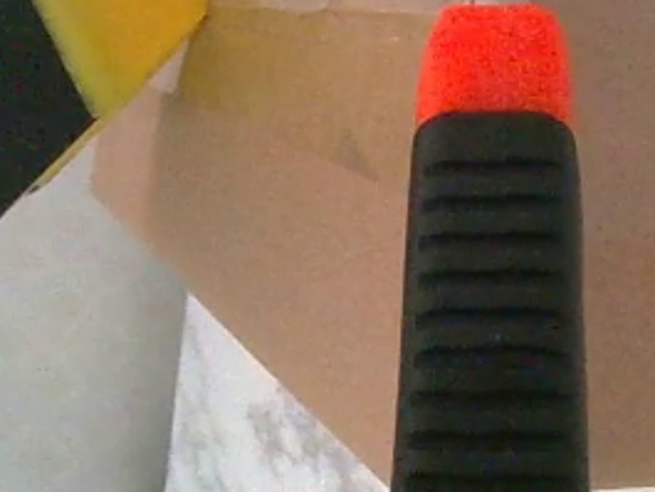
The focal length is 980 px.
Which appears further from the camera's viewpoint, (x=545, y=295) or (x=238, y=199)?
(x=238, y=199)

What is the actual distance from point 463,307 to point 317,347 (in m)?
0.090

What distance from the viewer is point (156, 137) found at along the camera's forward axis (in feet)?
0.834

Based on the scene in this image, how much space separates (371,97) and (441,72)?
6.7 centimetres

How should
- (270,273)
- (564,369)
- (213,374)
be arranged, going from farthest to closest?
(213,374)
(270,273)
(564,369)

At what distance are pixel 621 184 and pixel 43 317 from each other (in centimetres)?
74.8

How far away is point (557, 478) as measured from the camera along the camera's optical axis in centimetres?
6.8

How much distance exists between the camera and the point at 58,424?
84.5cm

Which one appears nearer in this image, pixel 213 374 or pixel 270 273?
pixel 270 273

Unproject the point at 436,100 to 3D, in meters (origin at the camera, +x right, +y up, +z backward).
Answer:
(0.009, 0.012, -0.080)

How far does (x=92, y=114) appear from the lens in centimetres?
18.3

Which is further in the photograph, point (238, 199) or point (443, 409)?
point (238, 199)

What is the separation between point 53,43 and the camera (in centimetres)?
17.8

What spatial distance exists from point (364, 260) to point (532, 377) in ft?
0.256

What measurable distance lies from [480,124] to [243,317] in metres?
0.119

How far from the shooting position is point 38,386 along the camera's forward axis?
83.4 centimetres

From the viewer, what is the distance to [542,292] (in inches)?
2.84

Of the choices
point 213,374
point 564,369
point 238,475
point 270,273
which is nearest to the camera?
point 564,369

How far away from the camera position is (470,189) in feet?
0.247

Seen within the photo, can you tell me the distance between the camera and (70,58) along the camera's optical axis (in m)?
0.180

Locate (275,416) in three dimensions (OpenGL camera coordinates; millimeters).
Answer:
(-30, -105, -618)

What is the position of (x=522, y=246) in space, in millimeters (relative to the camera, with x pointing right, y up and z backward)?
(15, 0, -73)
